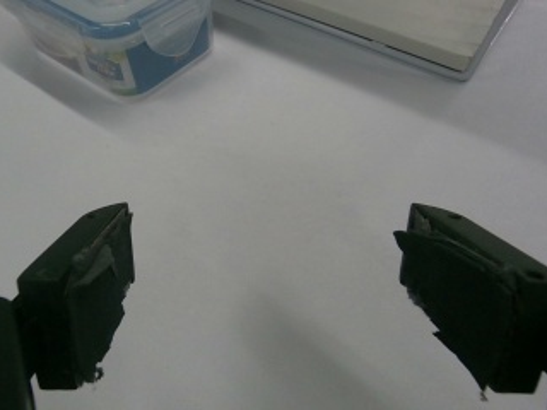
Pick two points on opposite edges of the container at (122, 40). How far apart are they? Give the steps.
Real size ≈ 11.5 cm
Edges: (38, 49), (209, 49)
Size in pixels = 209 − 38 = 171 px
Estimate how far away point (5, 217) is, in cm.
17.7
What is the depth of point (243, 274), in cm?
15.8
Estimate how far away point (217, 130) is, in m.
0.208
